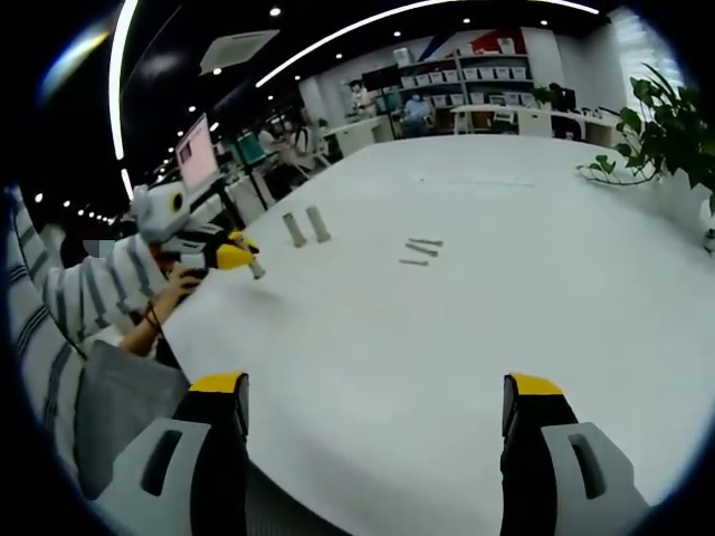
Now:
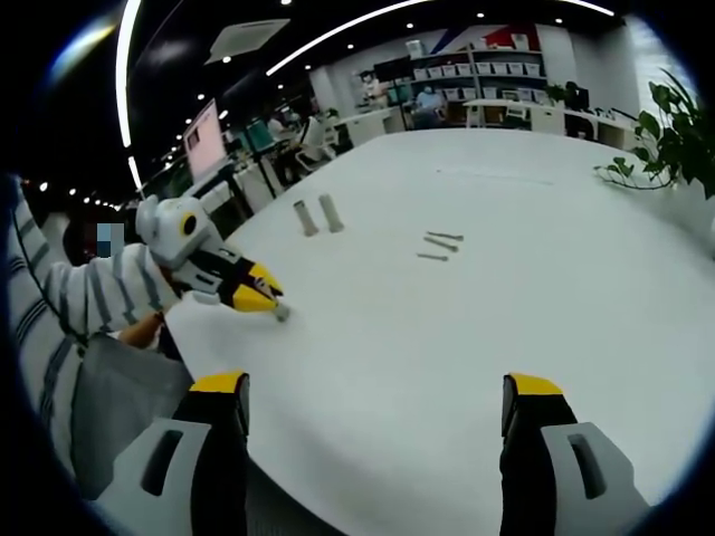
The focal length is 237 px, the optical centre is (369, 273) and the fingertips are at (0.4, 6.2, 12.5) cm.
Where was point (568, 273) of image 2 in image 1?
[550, 271]
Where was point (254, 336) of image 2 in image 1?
[249, 341]
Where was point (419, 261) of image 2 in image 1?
[405, 267]
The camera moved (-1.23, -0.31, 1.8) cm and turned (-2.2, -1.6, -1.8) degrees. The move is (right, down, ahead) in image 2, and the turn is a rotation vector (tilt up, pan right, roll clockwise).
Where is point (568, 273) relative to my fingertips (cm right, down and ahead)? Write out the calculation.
Same point in image 1: (550, 271)
Lens distortion: too large to triangulate
Depth ≈ 19.8 cm
Right of the camera ≈ 22.4 cm
Down from the camera ≈ 0.0 cm
From the fingertips = (right, down, depth) − fingertips = (22.4, 0.0, 19.8) − (0.4, 6.2, 12.5) = (22.0, -6.2, 7.3) cm
Would closing now pinch that exact spot? no
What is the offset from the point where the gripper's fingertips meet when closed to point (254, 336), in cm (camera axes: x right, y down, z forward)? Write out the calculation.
Same point in image 1: (249, 341)
Lens distortion: too large to triangulate
Depth ≈ 26.4 cm
Right of the camera ≈ -14.4 cm
Down from the camera ≈ 7.9 cm
From the fingertips = (right, down, depth) − fingertips = (-14.4, 7.9, 26.4) − (0.4, 6.2, 12.5) = (-14.8, 1.7, 13.9) cm
Would closing now pinch that exact spot? no
